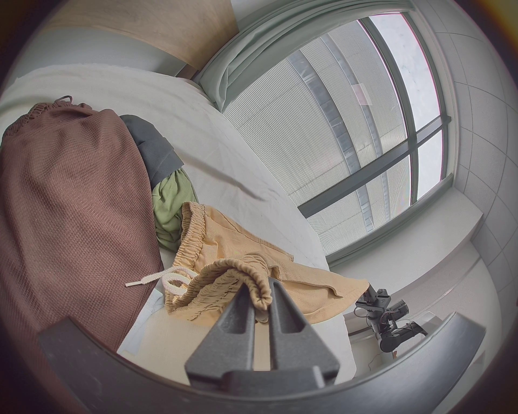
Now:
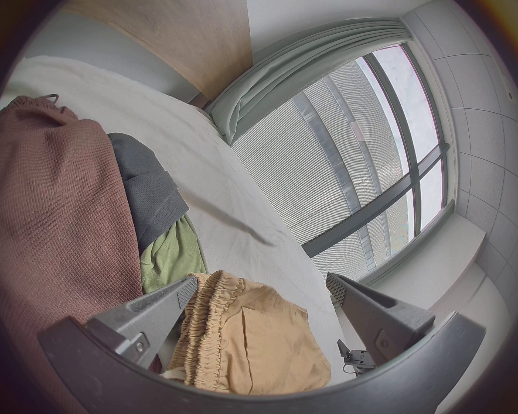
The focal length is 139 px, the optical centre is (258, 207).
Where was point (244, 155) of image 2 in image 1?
[237, 120]
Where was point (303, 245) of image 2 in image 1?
[299, 206]
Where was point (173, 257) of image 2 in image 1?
[173, 192]
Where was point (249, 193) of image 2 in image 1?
[241, 156]
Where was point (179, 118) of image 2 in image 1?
[169, 93]
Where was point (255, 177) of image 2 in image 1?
[249, 141]
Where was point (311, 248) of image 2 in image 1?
[308, 208]
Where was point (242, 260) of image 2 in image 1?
[231, 206]
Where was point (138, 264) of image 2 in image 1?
[151, 195]
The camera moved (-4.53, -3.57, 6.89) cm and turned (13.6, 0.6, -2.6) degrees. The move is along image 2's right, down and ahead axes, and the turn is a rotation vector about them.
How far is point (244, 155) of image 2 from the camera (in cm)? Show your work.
Match in image 1: (237, 120)
Lens distortion: too large to triangulate
Estimated depth ~ 102.2 cm
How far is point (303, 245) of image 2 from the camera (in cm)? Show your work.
Match in image 1: (299, 206)
Lens distortion: small
With the camera's turn undone = (299, 206) rotated by (-13.6, -0.6, 2.6) degrees = (298, 241)
Shift in x = 298 - 303 = -5 px, too small to triangulate
Estimated depth ~ 142.6 cm
